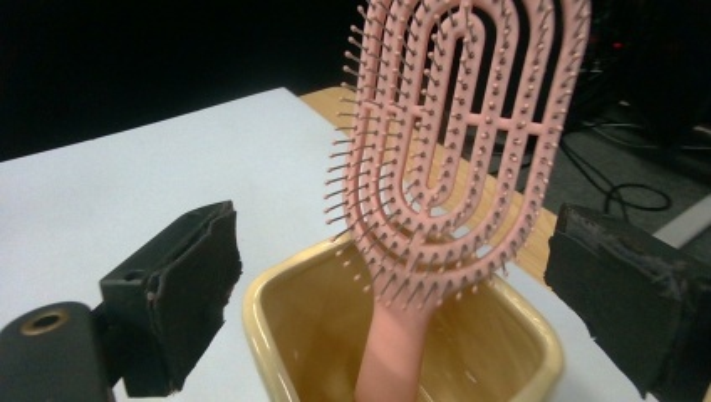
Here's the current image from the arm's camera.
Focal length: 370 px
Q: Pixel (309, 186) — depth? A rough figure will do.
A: Around 35 cm.
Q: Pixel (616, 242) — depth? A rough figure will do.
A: Around 7 cm.
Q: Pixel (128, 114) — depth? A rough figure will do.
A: Around 56 cm.
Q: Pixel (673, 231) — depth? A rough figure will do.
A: Around 109 cm.
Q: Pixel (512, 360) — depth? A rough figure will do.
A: Around 13 cm.
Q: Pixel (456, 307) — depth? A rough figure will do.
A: Around 15 cm.
